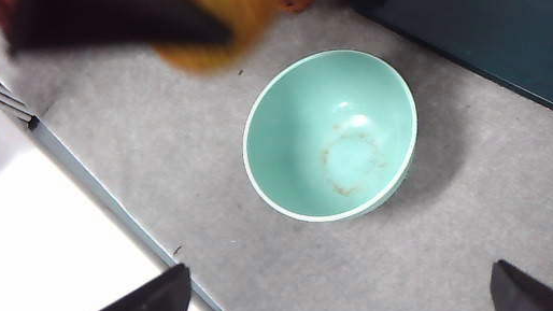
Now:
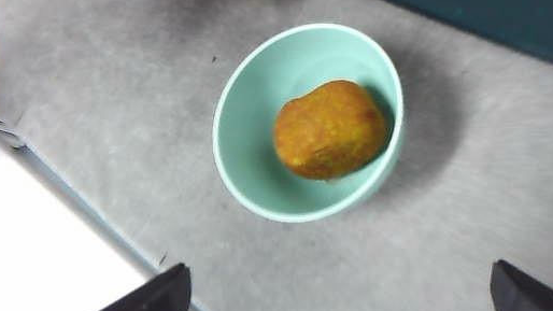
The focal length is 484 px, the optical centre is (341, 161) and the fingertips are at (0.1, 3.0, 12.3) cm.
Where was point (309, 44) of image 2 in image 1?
[335, 67]
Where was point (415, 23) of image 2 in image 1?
[427, 58]
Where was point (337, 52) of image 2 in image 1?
[359, 76]
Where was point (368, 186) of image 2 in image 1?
[378, 197]
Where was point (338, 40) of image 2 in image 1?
[361, 65]
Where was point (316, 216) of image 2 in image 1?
[331, 219]
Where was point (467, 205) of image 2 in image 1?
[461, 223]
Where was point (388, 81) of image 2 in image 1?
[404, 106]
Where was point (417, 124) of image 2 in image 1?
[422, 148]
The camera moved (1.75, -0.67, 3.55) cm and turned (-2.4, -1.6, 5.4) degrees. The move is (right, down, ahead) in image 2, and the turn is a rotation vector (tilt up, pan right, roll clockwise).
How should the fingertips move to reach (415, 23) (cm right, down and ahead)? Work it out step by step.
In image 1: (427, 58)
Lens distortion: small
Corrected for the turn = (427, 58) rotated by (2.4, 1.6, -5.4) degrees = (431, 28)
Disparity in x = 431 - 415 = 16 px
Pixels from centre = 431 - 341 = 90 px
Depth = (focal length * move right - pixels from centre * move ahead) / disparity = (484 * 1.75 - 90 * 3.55) / 16 = (847 - 319.5) / 16 = 527.5 / 16 = 33.0 cm
Right of the camera = (x - centre x) * depth / focal length = (415 - 341) * 33.0 / 484 = 5.0 cm
Down from the camera = (y - centre y) * depth / focal length = (23 - 161) * 33.0 / 484 = -9.4 cm
From the fingertips = (right, down, depth) - fingertips = (5.0, -9.4, 33.0) - (0.1, 3.0, 12.3) = (4.9, -12.4, 20.7) cm
Between the fingers? no
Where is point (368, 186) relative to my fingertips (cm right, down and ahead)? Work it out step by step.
In image 1: (378, 197)
Lens distortion: small
Corrected for the turn = (378, 197) rotated by (2.4, 1.6, -5.4) degrees = (394, 172)
Disparity in x = 394 - 368 = 26 px
Pixels from centre = 394 - 341 = 53 px
Depth = (focal length * move right - pixels from centre * move ahead) / disparity = (484 * 1.75 - 53 * 3.55) / 26 = (847 - 188.15) / 26 = 658.85 / 26 = 25.3 cm
Right of the camera = (x - centre x) * depth / focal length = (368 - 341) * 25.3 / 484 = 1.4 cm
Down from the camera = (y - centre y) * depth / focal length = (186 - 161) * 25.3 / 484 = 1.3 cm
From the fingertips = (right, down, depth) - fingertips = (1.4, 1.3, 25.3) - (0.1, 3.0, 12.3) = (1.3, -1.7, 13.0) cm
Between the fingers? no
